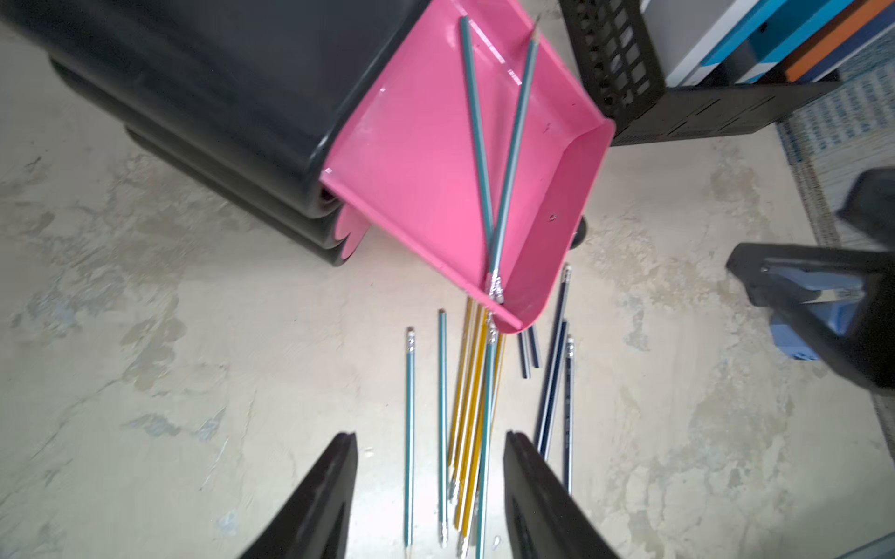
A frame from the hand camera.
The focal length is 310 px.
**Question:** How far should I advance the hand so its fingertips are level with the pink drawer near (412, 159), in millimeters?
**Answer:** About 139 mm

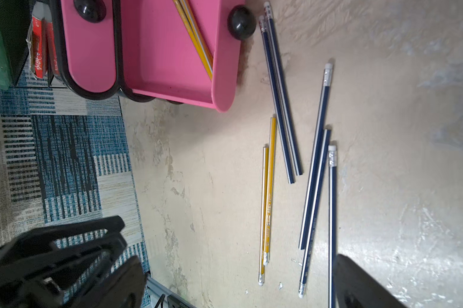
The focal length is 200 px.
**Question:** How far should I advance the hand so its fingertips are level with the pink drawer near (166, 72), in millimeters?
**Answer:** About 259 mm

